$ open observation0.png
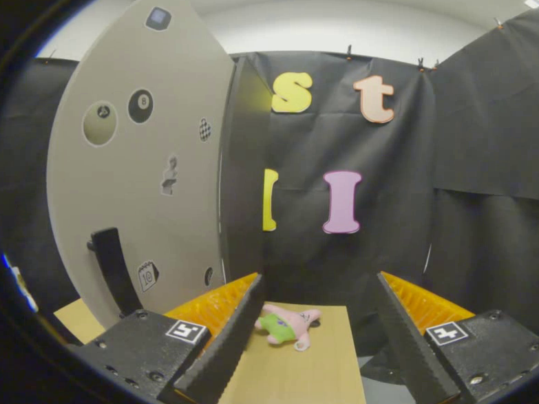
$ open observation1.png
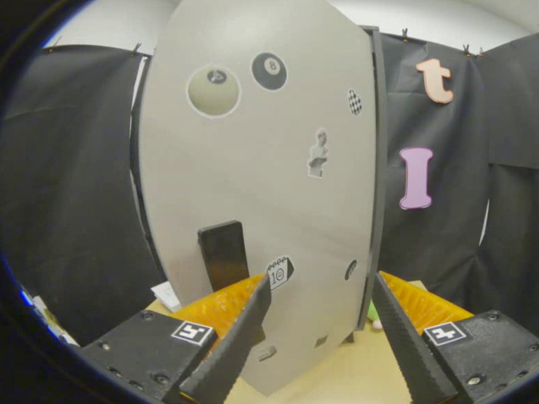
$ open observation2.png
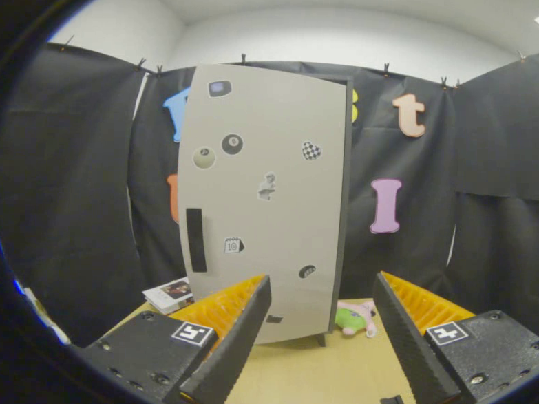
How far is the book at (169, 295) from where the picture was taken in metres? approx. 0.761 meters
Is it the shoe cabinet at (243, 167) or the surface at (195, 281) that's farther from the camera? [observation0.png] the shoe cabinet at (243, 167)
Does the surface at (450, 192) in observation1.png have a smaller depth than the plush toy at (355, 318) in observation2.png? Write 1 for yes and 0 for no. 0
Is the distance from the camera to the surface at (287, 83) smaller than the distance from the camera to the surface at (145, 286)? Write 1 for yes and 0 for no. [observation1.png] 1
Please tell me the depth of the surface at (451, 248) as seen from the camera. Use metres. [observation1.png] approx. 0.841 meters
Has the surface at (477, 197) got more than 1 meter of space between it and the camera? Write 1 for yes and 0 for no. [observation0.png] 0
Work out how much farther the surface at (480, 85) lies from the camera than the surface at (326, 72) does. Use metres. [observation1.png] approx. 0.344 meters
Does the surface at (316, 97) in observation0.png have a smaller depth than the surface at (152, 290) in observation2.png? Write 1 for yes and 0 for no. 0
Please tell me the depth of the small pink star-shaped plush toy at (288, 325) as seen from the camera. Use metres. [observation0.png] approx. 0.629 meters
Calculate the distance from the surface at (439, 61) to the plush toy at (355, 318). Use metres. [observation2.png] approx. 1.651 meters
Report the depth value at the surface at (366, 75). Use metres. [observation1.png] approx. 0.305 meters
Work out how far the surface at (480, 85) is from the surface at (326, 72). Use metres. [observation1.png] approx. 1.108 meters
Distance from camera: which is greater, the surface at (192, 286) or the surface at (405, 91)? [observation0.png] the surface at (405, 91)
